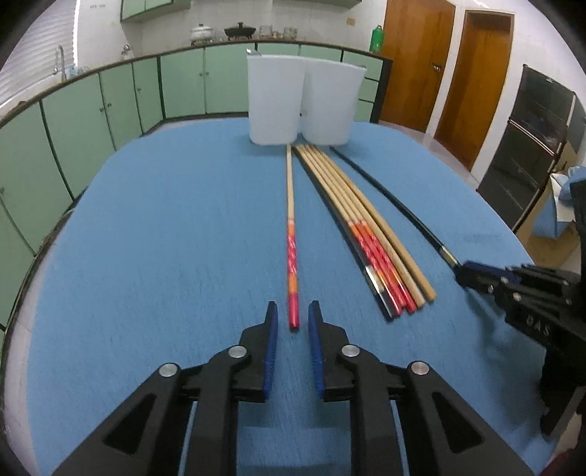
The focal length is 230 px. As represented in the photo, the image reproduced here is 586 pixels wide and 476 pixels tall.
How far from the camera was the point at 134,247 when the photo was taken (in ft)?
0.472

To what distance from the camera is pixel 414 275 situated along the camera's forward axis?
0.148 m

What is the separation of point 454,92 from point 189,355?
3.121 meters

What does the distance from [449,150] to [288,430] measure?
2.916 m

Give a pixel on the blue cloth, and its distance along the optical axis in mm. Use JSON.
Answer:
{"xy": [163, 237], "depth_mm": 154}

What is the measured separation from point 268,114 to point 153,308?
0.773 ft

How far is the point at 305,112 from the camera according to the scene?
26.1 centimetres

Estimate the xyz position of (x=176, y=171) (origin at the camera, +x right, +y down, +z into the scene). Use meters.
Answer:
(-0.126, -0.073, 0.218)

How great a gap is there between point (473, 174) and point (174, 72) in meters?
2.982

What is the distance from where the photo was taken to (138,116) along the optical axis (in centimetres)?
134.2

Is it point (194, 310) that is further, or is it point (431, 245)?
point (431, 245)

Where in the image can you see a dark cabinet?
(534, 144)

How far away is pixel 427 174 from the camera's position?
0.277 metres

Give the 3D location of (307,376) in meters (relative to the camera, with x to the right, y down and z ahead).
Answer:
(0.008, 0.070, 0.100)

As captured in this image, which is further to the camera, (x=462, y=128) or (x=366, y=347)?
(x=462, y=128)

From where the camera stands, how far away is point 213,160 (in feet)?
0.778

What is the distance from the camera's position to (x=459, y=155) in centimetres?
194.5

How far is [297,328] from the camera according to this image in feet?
0.389

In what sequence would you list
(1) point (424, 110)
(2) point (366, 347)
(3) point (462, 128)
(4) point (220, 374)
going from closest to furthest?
(4) point (220, 374), (2) point (366, 347), (3) point (462, 128), (1) point (424, 110)
